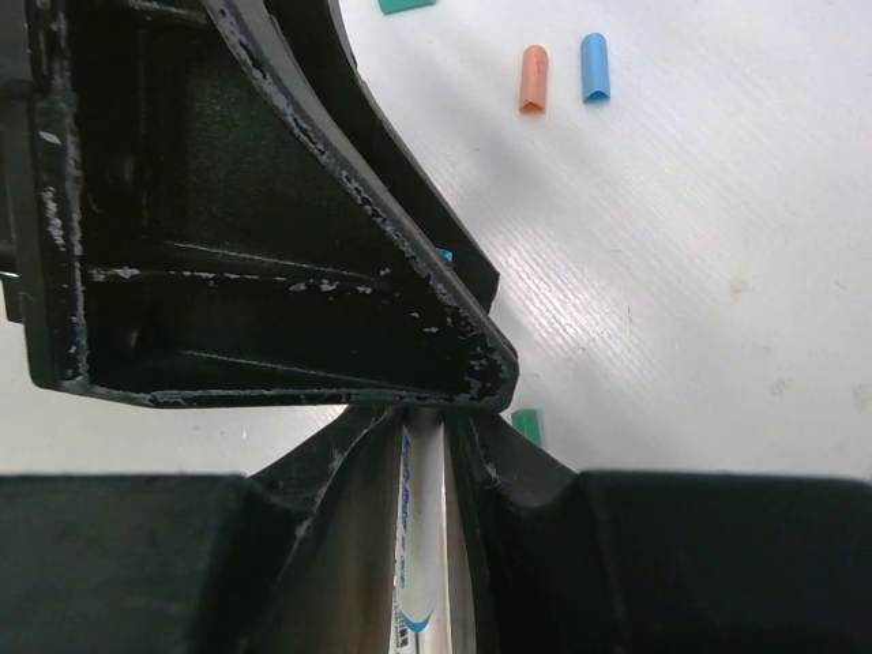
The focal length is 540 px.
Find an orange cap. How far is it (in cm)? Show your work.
Location: (533, 79)
Opposite edges: (532, 113), (536, 45)
Size in the image = √((536 - 532)² + (113 - 45)²) = 68 px
True size ≈ 3.3 cm
Depth = focal length · true size / size in the image = 540 · 3.3 / 68 = 26.2 cm
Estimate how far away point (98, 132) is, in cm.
7.8
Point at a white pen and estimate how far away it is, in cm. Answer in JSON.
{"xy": [416, 545], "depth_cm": 16.4}
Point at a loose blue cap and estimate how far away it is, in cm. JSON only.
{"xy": [593, 68], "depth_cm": 25.3}
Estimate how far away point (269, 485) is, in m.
0.071
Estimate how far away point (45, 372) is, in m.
0.090
